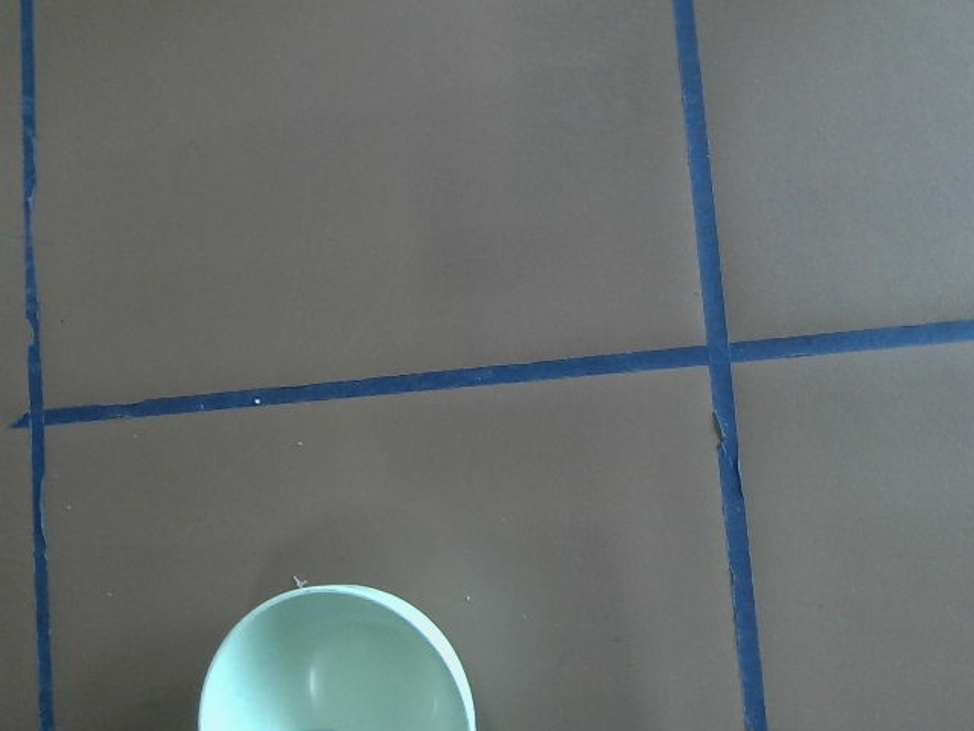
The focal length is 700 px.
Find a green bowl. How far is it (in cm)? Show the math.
Position in the image: (326, 658)
Edge pixels: (213, 658), (457, 658)
Span in the image = 457 - 213 = 244 px
Actual span: about 11.8 cm
Distance = focal length * actual span / span in the image = 700 * 11.8 / 244 = 33.9 cm
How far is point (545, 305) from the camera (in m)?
0.371
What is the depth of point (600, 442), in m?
0.362
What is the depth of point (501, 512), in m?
0.371
